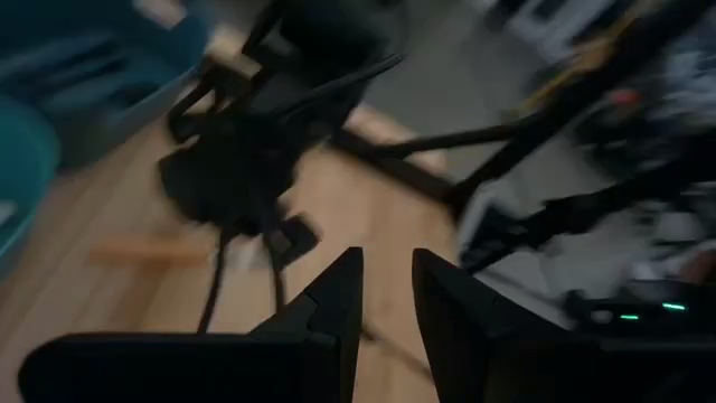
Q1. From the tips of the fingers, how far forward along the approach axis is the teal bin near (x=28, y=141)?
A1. About 186 millimetres along the axis.

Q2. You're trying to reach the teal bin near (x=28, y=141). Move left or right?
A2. The teal bin near (x=28, y=141)? left.

